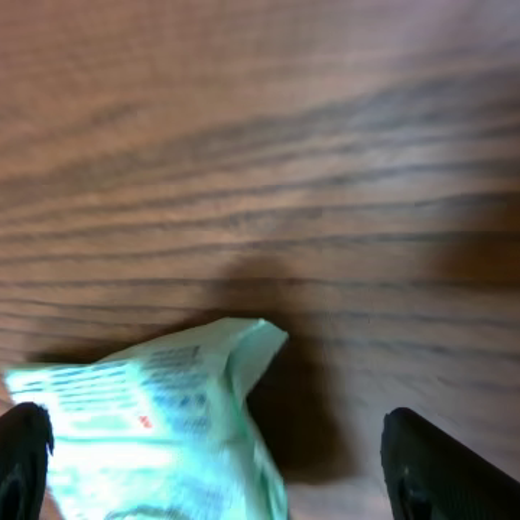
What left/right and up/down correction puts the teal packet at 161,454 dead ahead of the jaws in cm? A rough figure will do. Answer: 2 cm to the left and 5 cm down to line up with the teal packet at 161,454.
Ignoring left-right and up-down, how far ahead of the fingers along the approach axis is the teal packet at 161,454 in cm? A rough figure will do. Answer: Close to 4 cm.
